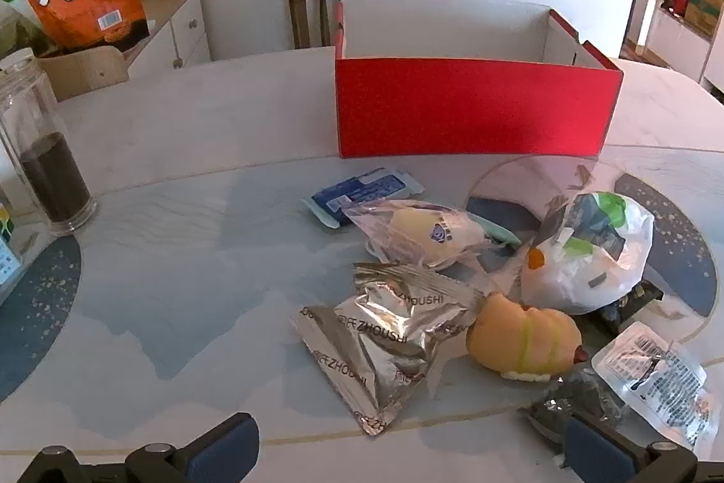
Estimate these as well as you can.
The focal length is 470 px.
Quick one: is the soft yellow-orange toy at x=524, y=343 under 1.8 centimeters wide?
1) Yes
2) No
2) No
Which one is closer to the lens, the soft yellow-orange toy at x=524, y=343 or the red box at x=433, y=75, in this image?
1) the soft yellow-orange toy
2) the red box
1) the soft yellow-orange toy
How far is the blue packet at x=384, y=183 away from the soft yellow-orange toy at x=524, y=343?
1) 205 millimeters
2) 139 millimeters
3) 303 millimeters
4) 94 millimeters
1) 205 millimeters
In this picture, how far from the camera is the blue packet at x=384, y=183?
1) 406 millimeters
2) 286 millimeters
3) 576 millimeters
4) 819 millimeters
1) 406 millimeters
